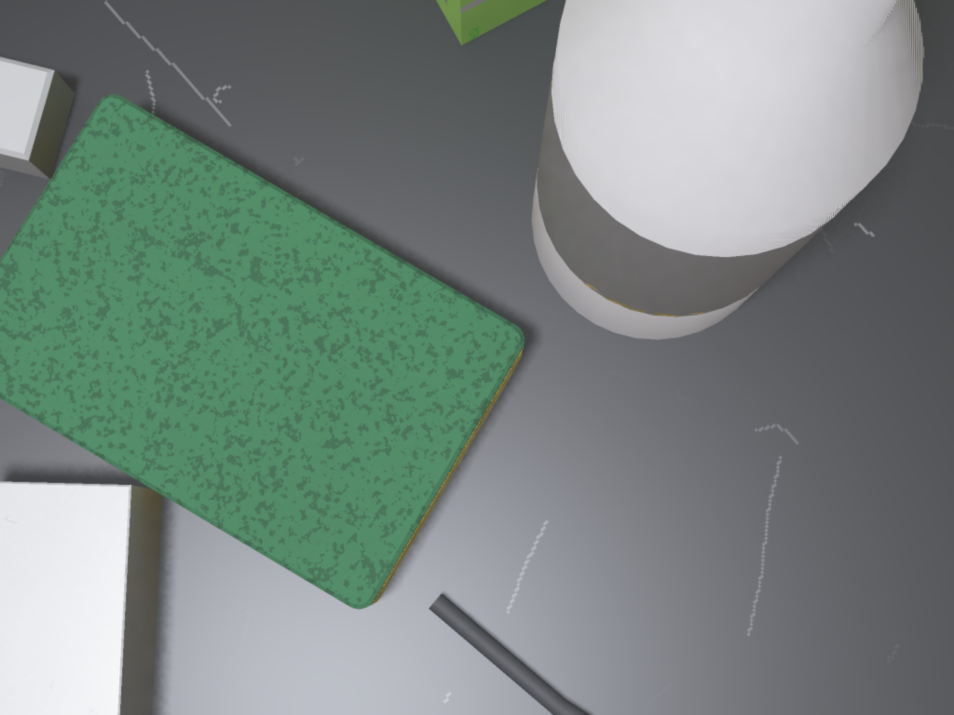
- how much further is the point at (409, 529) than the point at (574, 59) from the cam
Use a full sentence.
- Relative to the camera, the point at (409, 529) is deeper than the point at (574, 59) by 10.3 cm.
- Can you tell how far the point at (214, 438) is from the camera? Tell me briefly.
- The point at (214, 438) is at a depth of 37.6 cm.
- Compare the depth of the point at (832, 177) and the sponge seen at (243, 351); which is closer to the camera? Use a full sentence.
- Between the sponge seen at (243, 351) and the point at (832, 177), the nearer to the camera turns out to be the point at (832, 177).
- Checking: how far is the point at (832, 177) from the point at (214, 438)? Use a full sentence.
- The real-world distance between the point at (832, 177) and the point at (214, 438) is approximately 16.6 cm.
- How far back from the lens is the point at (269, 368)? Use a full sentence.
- Looking through the camera, the point at (269, 368) is about 37.8 cm away.
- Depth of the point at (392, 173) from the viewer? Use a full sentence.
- In this image, the depth of the point at (392, 173) is roughly 41.5 cm.
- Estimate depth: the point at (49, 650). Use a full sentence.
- From the look of it, the point at (49, 650) is 36.4 cm from the camera.
